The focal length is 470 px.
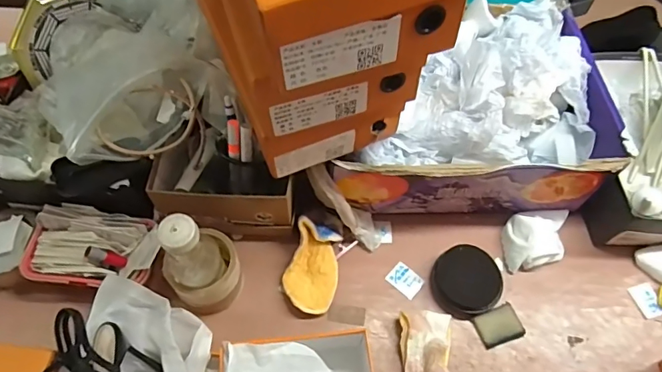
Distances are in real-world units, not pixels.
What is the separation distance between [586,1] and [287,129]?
76.2 cm

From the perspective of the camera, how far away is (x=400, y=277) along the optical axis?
2.147 feet

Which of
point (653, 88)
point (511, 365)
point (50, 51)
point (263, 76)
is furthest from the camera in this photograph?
point (653, 88)

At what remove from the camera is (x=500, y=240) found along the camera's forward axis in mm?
683

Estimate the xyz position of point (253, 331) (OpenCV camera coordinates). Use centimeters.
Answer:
(-10.3, 19.3, 62.1)

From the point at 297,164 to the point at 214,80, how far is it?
7.06 inches

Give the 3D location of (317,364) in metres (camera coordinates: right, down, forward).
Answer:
(-0.015, 0.199, 0.520)

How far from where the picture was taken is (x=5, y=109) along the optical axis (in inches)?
24.14

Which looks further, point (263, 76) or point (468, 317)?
point (468, 317)

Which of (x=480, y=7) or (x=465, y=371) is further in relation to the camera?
(x=480, y=7)

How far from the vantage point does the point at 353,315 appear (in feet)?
2.05

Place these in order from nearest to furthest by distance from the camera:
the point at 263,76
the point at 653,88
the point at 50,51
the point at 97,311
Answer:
the point at 263,76 < the point at 97,311 < the point at 50,51 < the point at 653,88

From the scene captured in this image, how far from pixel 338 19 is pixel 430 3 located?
0.07 meters

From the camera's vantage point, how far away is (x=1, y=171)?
1.892 feet

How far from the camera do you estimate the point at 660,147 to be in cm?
73.2

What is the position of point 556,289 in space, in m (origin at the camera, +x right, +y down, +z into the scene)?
(0.312, 0.144, 0.647)

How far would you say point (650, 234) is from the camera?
2.139ft

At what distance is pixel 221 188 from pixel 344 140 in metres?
0.21

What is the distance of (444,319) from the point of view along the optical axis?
61.5 centimetres

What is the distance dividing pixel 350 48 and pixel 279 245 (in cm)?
37.0

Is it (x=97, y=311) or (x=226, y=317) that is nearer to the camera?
(x=97, y=311)

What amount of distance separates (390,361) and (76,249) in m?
0.43

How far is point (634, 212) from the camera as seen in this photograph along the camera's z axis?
0.61m
